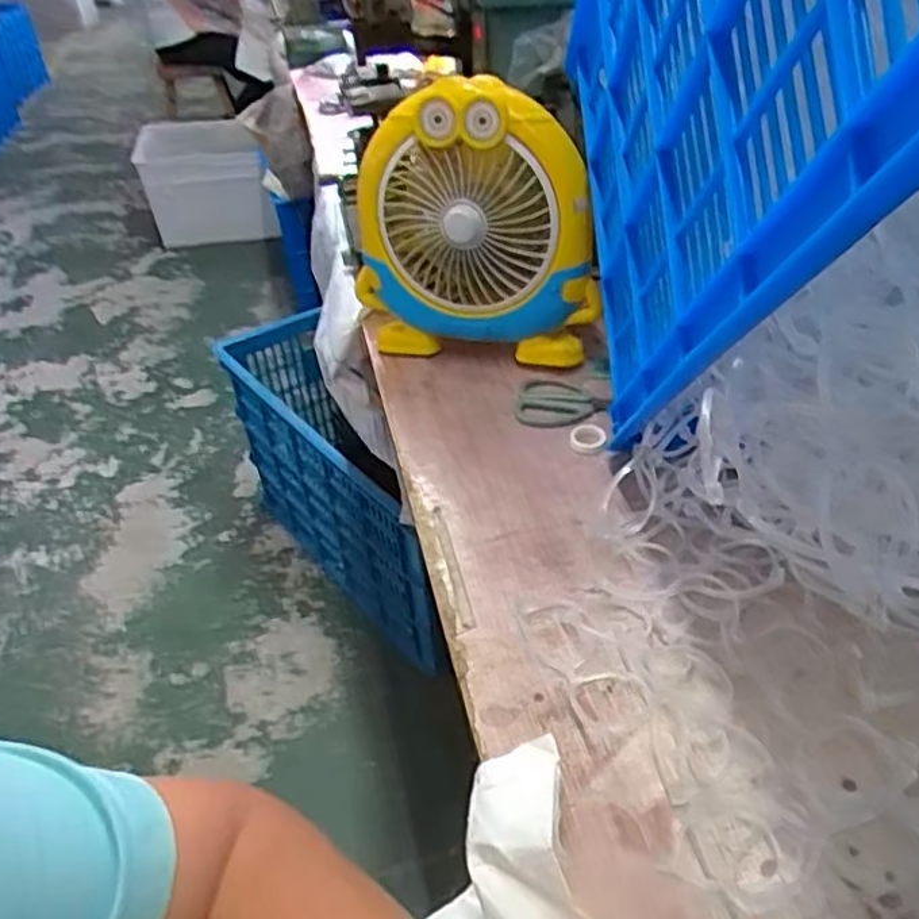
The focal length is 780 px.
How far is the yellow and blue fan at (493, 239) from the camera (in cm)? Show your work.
Endpoints: (479, 74), (479, 342)
Physical size ≈ 28.1 cm
Size in pixels = 342 - 74 = 268 px
Distance from the camera = focal length * physical size / size in pixels = 780 * 28.1 / 268 = 81.8 cm
